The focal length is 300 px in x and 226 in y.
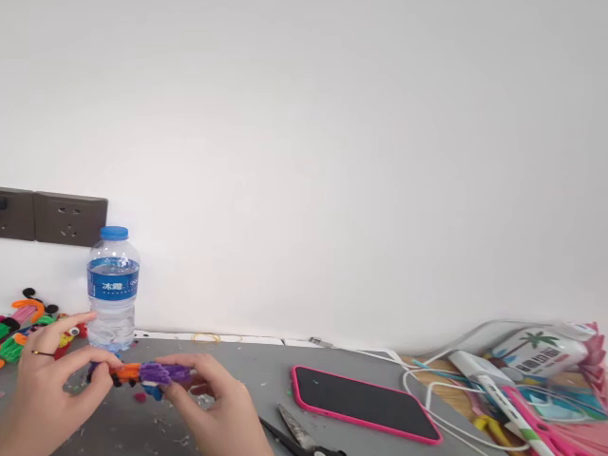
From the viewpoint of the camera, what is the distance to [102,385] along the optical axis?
0.626 feet

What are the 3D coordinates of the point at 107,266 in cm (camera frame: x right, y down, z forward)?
(-19.9, 5.4, 27.7)

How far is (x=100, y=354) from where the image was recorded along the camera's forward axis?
0.685 ft

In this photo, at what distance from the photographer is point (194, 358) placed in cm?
25.5

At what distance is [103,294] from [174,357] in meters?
0.120

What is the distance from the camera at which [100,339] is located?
0.301m

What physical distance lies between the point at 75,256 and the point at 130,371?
198 millimetres

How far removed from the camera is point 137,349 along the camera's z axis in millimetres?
348

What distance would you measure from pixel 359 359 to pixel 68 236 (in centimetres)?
49.0

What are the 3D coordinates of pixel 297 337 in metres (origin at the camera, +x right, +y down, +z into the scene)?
(-0.004, 0.238, 0.524)

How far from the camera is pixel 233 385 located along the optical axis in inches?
9.55

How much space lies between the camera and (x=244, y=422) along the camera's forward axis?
0.224 m

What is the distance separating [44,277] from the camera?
0.981ft

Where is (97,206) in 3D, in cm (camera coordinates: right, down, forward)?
(-21.1, -3.8, 27.8)

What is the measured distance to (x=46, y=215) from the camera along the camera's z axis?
25.6 cm
